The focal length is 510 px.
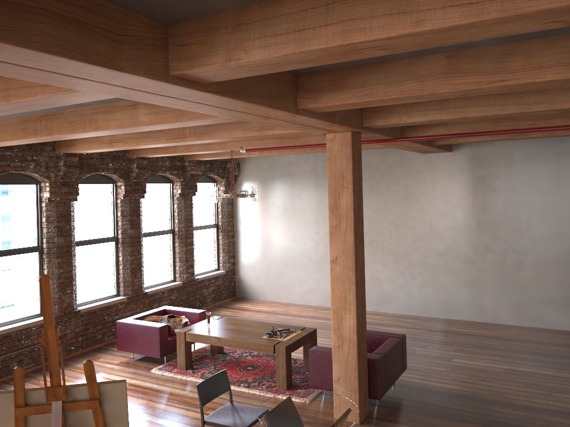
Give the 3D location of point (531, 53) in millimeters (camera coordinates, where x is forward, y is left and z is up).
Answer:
(3127, -1537, 1000)

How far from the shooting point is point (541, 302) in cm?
876

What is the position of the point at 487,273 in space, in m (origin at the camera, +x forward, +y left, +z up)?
(9.15, -3.62, -1.06)

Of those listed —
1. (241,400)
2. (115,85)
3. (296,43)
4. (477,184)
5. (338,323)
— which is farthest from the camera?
(477,184)

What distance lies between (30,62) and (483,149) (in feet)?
27.3

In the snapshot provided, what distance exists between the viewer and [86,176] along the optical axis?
8329 millimetres

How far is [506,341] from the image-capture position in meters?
8.12

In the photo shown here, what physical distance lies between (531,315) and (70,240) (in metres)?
7.74

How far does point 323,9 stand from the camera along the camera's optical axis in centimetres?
221

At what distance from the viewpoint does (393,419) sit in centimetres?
555

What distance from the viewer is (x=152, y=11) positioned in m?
2.44

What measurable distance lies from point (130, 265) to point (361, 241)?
501cm

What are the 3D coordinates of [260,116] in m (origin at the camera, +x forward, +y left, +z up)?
(4.01, 0.20, 0.77)

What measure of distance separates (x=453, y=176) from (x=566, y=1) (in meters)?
7.85

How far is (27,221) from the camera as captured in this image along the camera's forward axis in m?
7.47

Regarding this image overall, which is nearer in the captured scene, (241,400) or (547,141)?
(241,400)

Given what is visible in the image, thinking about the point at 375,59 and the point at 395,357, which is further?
the point at 395,357

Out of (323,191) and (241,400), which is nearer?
(241,400)

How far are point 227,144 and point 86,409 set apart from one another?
5.66m

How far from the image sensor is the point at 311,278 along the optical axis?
35.7 feet

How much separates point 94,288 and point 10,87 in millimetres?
5764

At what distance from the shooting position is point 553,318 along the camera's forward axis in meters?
8.69

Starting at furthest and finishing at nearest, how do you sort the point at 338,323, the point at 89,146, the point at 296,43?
the point at 89,146 > the point at 338,323 > the point at 296,43
